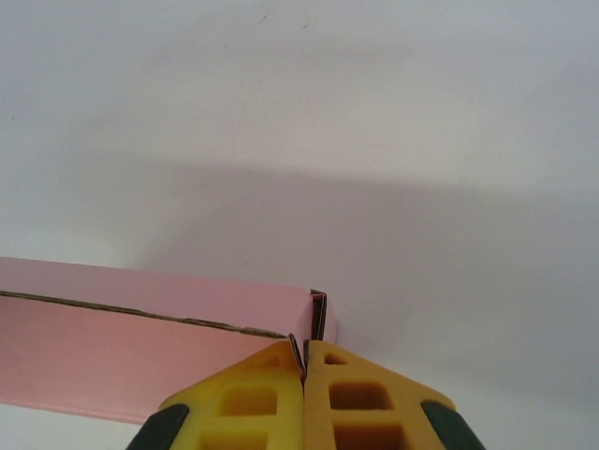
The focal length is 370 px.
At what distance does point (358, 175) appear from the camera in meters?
0.225

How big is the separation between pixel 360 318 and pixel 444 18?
0.214 metres

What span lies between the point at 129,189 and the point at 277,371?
23.2 cm

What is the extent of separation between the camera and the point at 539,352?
0.552ft

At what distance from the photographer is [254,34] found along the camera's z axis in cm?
29.5

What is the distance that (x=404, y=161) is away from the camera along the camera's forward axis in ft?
0.723

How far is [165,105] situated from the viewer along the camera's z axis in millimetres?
290

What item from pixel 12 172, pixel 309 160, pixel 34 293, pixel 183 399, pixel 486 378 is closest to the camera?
pixel 183 399

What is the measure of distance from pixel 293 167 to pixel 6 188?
0.814ft

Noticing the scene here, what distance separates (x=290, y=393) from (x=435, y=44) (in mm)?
254

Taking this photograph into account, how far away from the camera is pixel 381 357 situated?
18.4 cm

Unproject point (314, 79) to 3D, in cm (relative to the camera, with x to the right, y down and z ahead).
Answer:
(0.9, -10.4, 26.2)

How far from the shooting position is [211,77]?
0.289 metres

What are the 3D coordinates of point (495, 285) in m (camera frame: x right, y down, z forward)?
(0.098, 0.031, 0.183)

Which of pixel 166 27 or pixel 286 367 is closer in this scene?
pixel 286 367

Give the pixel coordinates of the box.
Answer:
(141, 342)

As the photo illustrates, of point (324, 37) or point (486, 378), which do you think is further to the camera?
point (324, 37)

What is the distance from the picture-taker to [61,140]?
0.306 meters
